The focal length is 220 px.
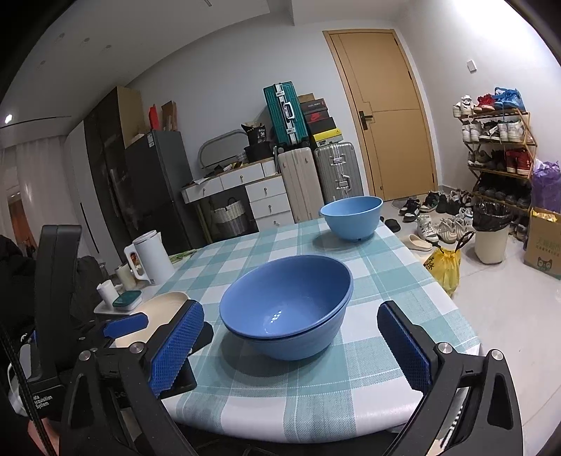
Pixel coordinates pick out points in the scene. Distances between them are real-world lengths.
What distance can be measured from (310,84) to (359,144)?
2.798ft

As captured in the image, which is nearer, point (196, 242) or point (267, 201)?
point (267, 201)

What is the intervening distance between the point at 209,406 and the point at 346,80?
8.576 feet

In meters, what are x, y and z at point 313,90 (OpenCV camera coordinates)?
(0.250, -1.619, 1.860)

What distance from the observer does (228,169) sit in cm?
183.9

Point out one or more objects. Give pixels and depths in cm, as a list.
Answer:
- cloth [386,281]: 35.7 cm

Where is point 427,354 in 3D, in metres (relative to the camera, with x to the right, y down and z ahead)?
(0.052, 0.042, 0.062)

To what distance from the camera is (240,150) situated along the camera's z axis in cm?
210.4

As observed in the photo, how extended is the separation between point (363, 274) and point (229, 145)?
7.111ft

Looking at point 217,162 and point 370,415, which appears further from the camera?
point 217,162

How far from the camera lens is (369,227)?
1.623 ft

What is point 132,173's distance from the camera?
1.782 m

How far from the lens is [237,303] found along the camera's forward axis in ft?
0.938

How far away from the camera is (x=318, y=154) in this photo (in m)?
1.699

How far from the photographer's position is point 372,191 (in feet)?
7.394

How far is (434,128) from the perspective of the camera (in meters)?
1.859

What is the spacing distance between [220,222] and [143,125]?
70.18 inches

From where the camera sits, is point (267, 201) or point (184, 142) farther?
point (184, 142)
